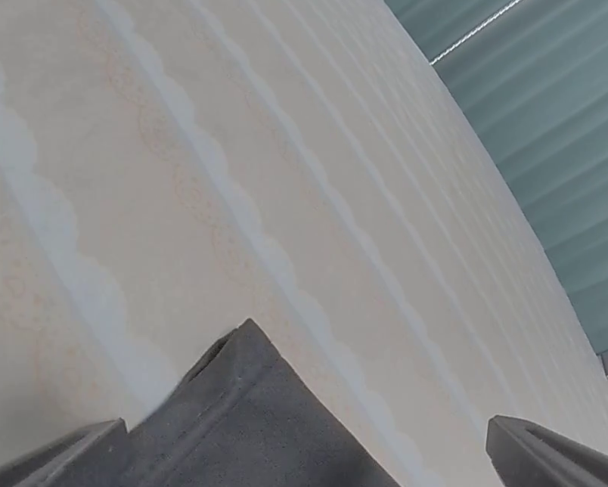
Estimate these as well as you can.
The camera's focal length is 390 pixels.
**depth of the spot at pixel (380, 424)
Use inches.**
The camera is 6.7 inches from the spot at pixel (380, 424).

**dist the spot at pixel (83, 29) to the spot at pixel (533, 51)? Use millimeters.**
Roughly 1348 millimeters.

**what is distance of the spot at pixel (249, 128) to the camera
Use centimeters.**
Approximately 20.1 centimeters.

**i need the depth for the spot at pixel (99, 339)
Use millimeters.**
101 millimeters or so.

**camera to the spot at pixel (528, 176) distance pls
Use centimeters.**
It's roughly 122.1 centimeters from the lens.

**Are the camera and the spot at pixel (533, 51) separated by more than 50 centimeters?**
Yes

